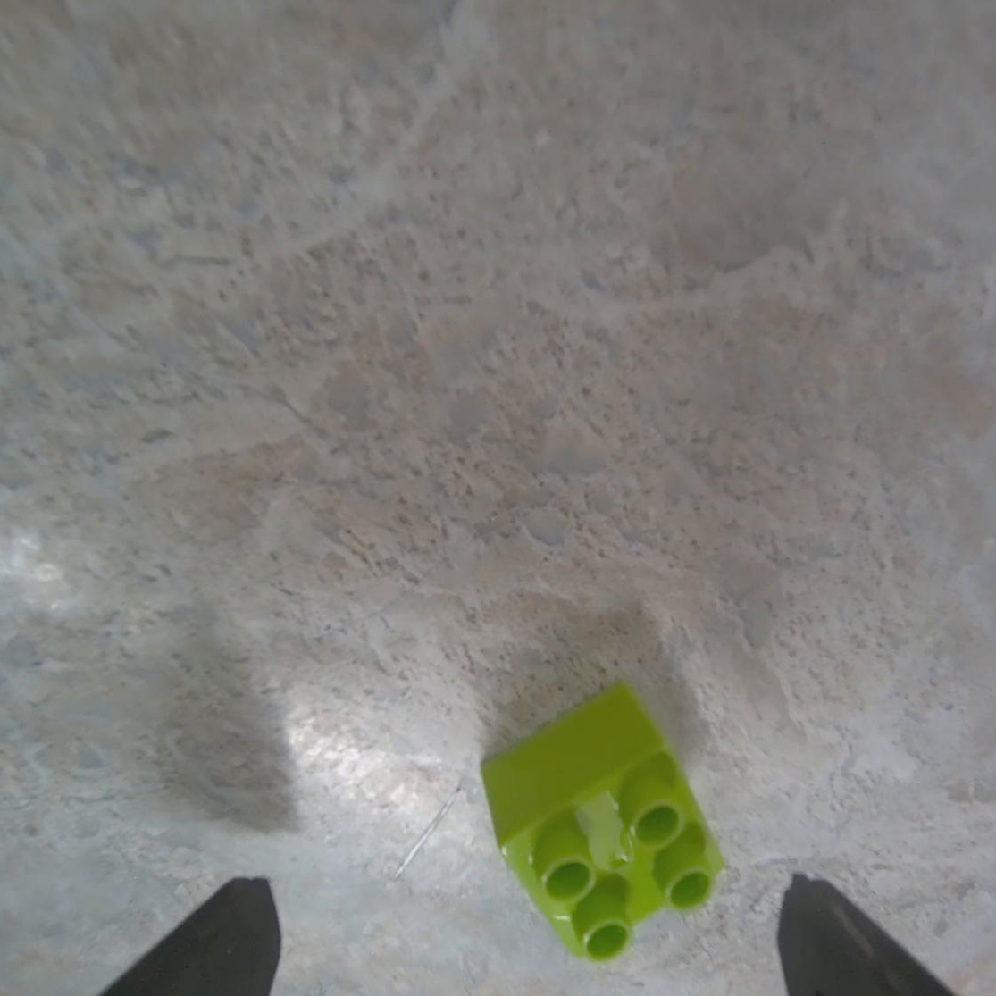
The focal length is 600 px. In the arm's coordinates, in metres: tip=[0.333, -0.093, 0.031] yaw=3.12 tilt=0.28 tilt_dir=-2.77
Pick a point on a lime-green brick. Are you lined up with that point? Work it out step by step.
Lime-green brick: at (606, 844)
Going straight down, the gripper lands at: (506, 808)
Offset right in the picture: about 0.013 m
Offset up in the picture: about 0.006 m (measured in the arm's xy plane; from this camera angle, the point appears below the landing spot)
Picture right, in the arm's axes = (cos(yaw), sin(yaw)) = (cos(3.12), sin(3.12)) = (-1.000, 0.022)
Picture up, in the arm's axes = (-sin(yaw), cos(yaw)) = (-0.022, -1.000)
Move = offset right * picture right + offset up * picture up = 0.013 * (-1.000, 0.022) + 0.006 * (-0.022, -1.000) = (-0.013, -0.006) m
Goal = tip + move = (0.333, -0.093) + (-0.013, -0.006) = (0.320, -0.099) m
Length of the move = sqrt((-0.013)^2 + (-0.006)^2) = 0.014 m
Lined up (within 0.02 m)? 0.014 < 0.02, so yes
